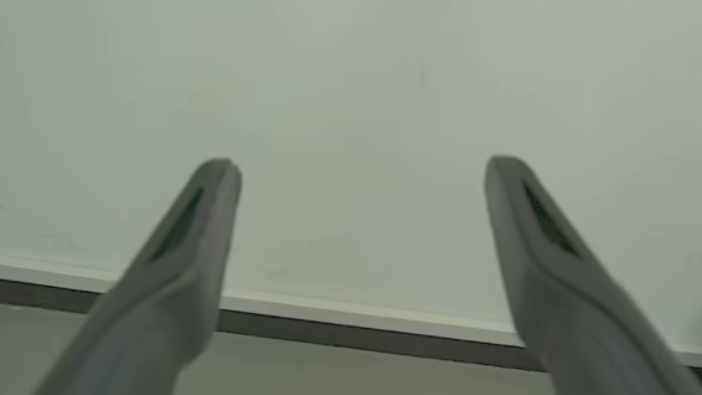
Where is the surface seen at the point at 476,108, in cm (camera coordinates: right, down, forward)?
(13.0, -9.2, 61.9)

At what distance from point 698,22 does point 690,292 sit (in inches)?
13.55

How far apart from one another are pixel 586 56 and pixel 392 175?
9.17 inches

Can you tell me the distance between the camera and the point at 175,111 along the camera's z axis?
2.065ft

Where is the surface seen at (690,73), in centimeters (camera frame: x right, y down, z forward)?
(33.9, -12.3, 59.2)

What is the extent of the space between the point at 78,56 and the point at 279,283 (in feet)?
1.141

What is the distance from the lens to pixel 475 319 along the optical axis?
778mm

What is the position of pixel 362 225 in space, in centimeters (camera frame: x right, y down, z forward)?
(1.3, 3.0, 70.4)

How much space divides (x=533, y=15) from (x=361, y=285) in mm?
373

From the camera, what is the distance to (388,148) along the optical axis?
647 millimetres

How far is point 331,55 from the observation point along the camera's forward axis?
591mm

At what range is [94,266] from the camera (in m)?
0.746

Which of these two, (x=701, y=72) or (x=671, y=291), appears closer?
(x=701, y=72)

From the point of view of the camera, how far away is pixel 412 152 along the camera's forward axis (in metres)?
0.650

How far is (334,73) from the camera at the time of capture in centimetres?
60.2

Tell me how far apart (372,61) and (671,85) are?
0.302m

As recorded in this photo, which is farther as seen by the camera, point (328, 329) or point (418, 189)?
point (328, 329)

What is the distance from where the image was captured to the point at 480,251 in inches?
28.34

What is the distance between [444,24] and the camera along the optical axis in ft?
1.874

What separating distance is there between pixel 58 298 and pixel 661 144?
723 millimetres
